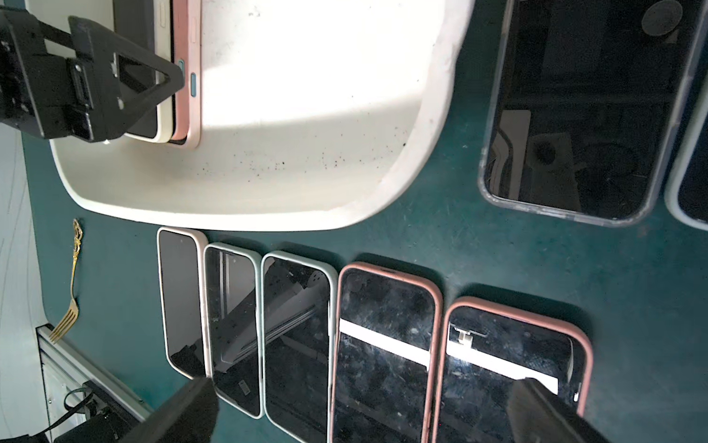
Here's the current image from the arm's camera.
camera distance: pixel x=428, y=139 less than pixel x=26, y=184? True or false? True
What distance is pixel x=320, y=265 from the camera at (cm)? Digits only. 24.0
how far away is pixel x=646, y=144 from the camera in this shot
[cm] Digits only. 14.2
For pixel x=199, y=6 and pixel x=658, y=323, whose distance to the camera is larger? pixel x=199, y=6
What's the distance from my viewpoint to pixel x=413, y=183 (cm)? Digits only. 20.2
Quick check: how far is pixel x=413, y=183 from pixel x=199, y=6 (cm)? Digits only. 23.6
